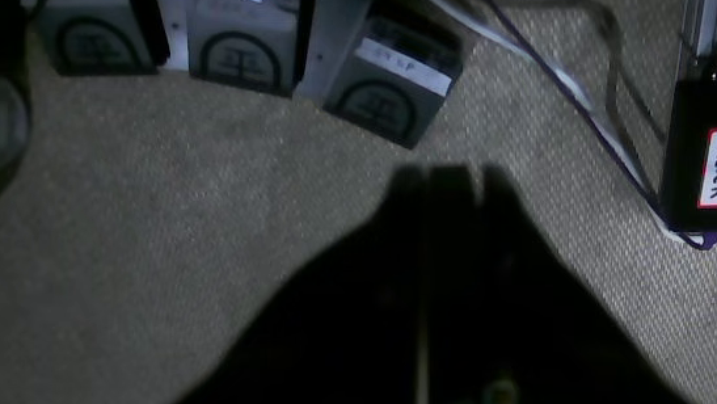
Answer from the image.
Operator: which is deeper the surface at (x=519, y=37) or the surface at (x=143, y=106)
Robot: I'd go with the surface at (x=143, y=106).
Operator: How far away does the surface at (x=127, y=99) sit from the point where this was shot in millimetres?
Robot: It's roughly 746 mm from the lens.
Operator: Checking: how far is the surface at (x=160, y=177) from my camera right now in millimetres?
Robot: Looks like 794 mm.
